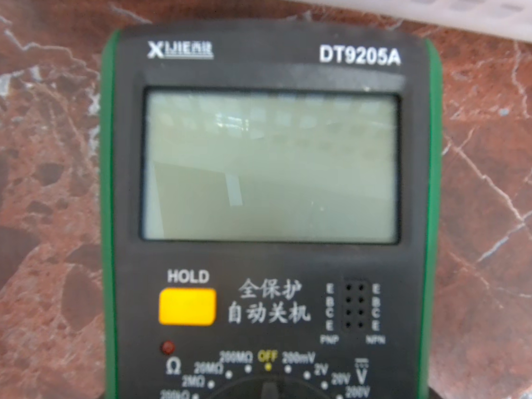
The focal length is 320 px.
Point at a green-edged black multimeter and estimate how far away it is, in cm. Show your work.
Position in the image: (268, 163)
Opposite edges: (104, 264), (434, 266)
Size in the image = sqrt((434 - 104)^2 + (266 - 264)^2) = 330 px
Real size: about 8.0 cm
Distance = focal length * real size / size in the image = 320 * 8.0 / 330 = 7.8 cm
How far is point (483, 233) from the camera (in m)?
0.105
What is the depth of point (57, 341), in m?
0.100
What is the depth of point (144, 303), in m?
0.074
